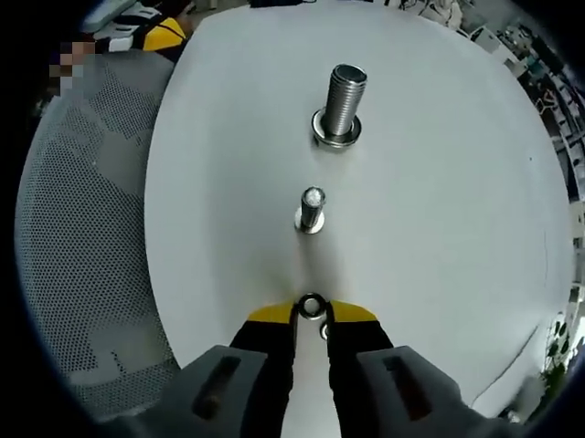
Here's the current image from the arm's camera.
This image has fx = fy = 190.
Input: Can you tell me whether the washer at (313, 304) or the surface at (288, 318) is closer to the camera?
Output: the surface at (288, 318)
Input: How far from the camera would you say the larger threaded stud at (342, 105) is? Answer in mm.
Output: approximately 98 mm
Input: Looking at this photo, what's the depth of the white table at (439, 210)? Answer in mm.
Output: approximately 136 mm
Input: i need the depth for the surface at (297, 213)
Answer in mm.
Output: approximately 134 mm
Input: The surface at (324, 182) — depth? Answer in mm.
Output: approximately 138 mm
